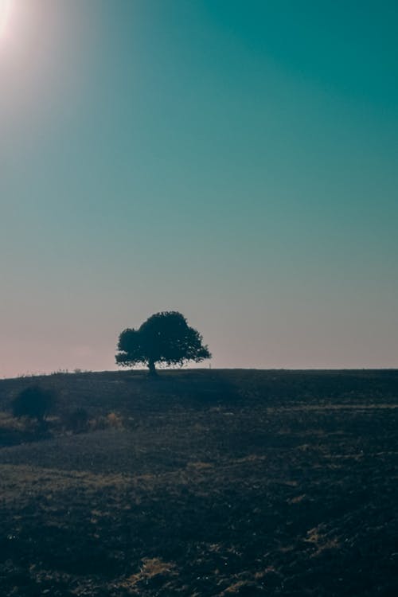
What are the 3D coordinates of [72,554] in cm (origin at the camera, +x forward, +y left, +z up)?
(2838, 517, -1048)

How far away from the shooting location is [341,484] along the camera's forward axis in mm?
32969

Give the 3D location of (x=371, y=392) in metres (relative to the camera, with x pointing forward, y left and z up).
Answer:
(77.25, -19.22, -10.43)

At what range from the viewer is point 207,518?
31250 mm

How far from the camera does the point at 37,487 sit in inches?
1495

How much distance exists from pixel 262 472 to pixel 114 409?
36.2 m

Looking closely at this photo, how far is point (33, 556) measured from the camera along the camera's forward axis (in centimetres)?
2847

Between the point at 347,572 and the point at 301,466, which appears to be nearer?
the point at 347,572

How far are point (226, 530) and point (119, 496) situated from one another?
7.88 m

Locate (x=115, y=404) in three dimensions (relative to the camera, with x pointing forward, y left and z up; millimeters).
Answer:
(75375, 9053, -11565)

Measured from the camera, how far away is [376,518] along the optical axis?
27.3 metres

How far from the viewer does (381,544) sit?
963 inches

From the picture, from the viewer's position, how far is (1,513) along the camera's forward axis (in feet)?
110

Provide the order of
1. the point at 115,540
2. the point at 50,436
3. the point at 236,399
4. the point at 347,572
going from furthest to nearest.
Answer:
the point at 236,399 → the point at 50,436 → the point at 115,540 → the point at 347,572

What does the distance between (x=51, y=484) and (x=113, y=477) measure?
11.6ft

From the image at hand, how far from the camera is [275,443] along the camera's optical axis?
1849 inches

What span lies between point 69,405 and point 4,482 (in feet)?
112

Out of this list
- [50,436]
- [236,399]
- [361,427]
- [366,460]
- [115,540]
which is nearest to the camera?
[115,540]

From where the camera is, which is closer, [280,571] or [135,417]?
[280,571]

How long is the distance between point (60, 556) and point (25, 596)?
3298 millimetres

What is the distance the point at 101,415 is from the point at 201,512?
36.9 meters

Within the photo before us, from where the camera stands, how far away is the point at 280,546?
87.6 feet

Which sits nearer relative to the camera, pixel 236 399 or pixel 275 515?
pixel 275 515
